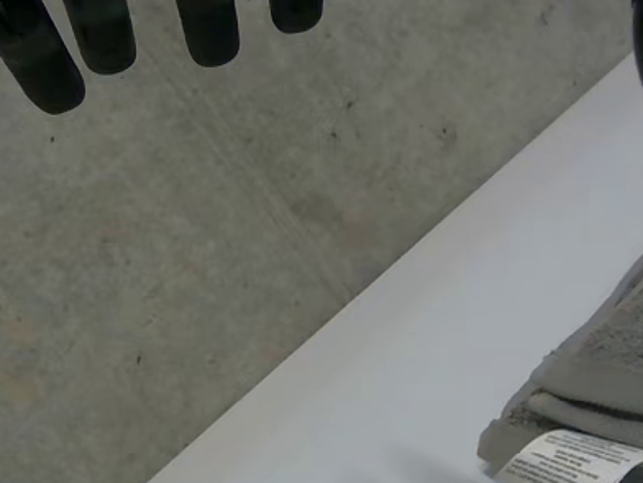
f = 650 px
### What depth does the camera see point (615, 207) at, in inches? Number only.
17.7

### How far is point (615, 207) away from point (373, 120), in inches? Number only.
12.9

### Estimate depth: point (340, 400). Answer in inches. Number only.
18.9

### Depth estimate for point (138, 5), please. Answer in inches. Number only.
25.5

### Would you say point (145, 225) is behind point (591, 178), depth-wise, from the camera's view?
yes

### How do point (40, 398) and point (373, 120) compare, which is closer to the camera?
point (40, 398)

### If you measured straight from point (340, 400) to point (138, 5) with a ruler, what would you get, in inches? Number only.
17.2

